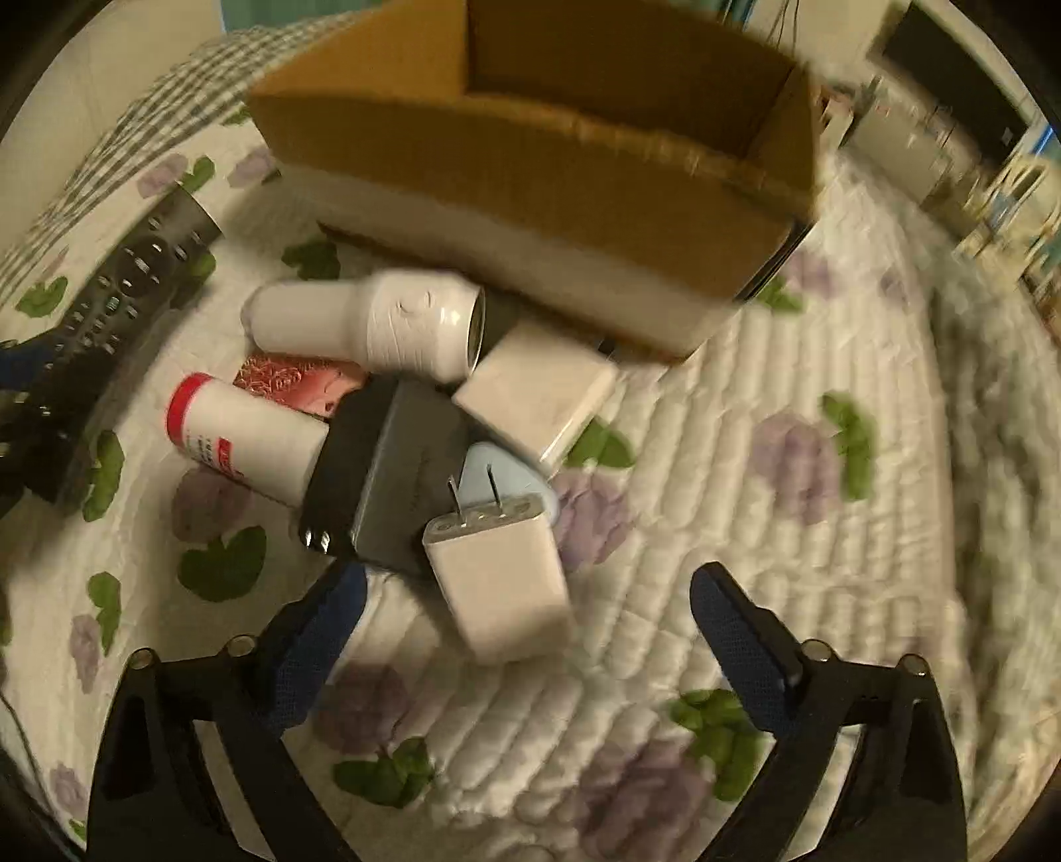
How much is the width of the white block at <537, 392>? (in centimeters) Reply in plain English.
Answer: Width-wise, the white block at <537, 392> comes in at 5 centimeters.
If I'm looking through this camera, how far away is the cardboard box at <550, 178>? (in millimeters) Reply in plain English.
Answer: The distance from the camera to the cardboard box at <550, 178> is 95 millimeters.
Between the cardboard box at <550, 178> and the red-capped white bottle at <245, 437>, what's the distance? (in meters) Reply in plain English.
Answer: The distance of the cardboard box at <550, 178> from the red-capped white bottle at <245, 437> is about 0.14 meters.
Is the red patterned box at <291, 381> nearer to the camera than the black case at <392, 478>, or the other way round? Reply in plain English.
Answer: Between the black case at <392, 478> and the red patterned box at <291, 381>, the one closer to the camera is the black case.
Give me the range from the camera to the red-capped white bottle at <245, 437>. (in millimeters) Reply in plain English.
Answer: From the lens, the red-capped white bottle at <245, 437> is about 126 millimeters away.
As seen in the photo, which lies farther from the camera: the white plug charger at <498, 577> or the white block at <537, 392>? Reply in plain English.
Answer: Between the white plug charger at <498, 577> and the white block at <537, 392>, the more distant from the lens is the white block.
